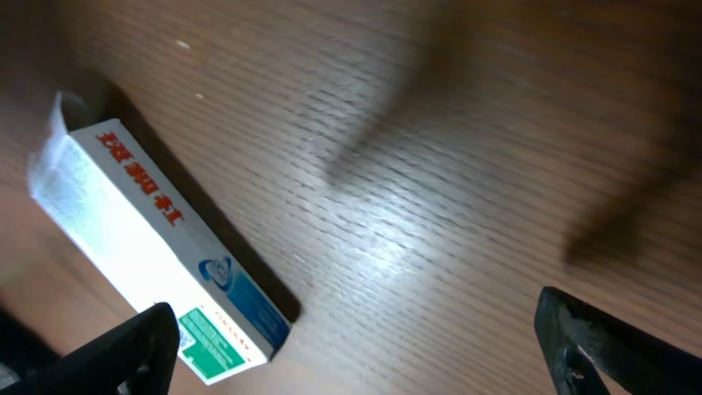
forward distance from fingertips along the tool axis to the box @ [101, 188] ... 2.4 in
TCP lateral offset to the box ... left 4.0 in
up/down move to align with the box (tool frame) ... up 0.6 in
